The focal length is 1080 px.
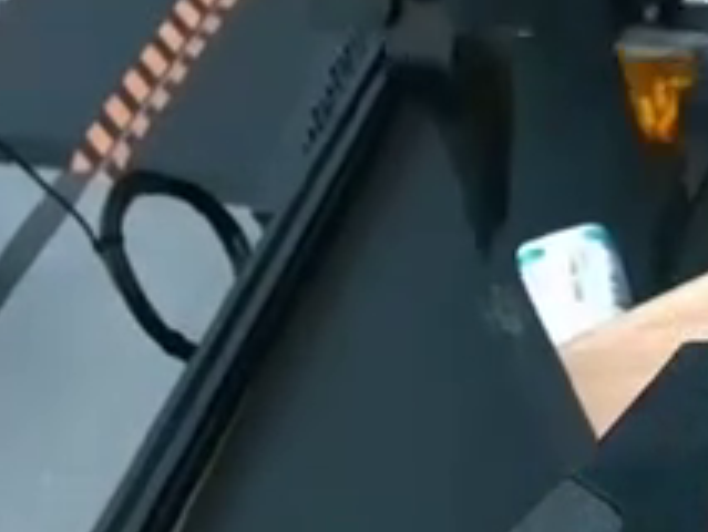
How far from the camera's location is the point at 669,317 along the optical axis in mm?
253

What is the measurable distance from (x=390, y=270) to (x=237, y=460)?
101 mm

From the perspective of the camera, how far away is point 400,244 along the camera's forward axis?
495 millimetres

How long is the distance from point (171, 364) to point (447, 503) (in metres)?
1.217

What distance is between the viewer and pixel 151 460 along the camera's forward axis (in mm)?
453

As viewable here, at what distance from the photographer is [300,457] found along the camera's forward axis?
1.476ft

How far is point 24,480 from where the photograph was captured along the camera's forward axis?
1.579m

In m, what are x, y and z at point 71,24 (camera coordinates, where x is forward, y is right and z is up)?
(2.203, -0.509, 0.457)

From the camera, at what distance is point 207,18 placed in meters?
2.064

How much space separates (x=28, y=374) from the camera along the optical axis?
169.2cm

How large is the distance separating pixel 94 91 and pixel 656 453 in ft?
6.734

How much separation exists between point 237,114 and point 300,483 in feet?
4.827

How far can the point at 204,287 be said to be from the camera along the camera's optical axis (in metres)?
1.633

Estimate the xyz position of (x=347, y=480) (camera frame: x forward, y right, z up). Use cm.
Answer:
(43.6, 0.0, -8.3)

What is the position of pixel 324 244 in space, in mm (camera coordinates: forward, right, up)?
(508, -10, 10)

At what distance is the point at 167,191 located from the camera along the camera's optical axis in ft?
5.148
